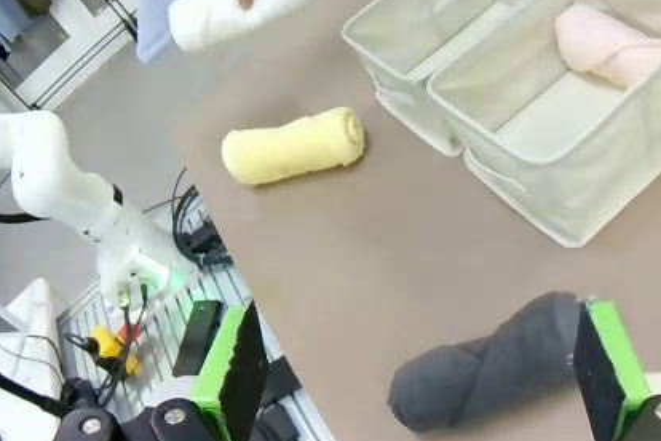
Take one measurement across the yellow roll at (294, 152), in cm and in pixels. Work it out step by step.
Actual size ≈ 7.5 cm
Endpoints: (288, 123), (299, 173)
Size in pixels = √((299 − 288)² + (173 − 123)²) = 51 px
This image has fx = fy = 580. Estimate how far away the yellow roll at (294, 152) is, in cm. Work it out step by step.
Distance from the camera = focal length × actual size / size in pixels = 580 × 7.5 / 51 = 85.3 cm
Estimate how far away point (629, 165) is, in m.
0.583
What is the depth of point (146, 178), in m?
2.748
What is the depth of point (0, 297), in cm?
271.0
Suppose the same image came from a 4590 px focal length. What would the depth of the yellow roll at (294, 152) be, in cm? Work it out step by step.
Distance from the camera = focal length × actual size / size in pixels = 4590 × 7.5 / 51 = 675.0 cm
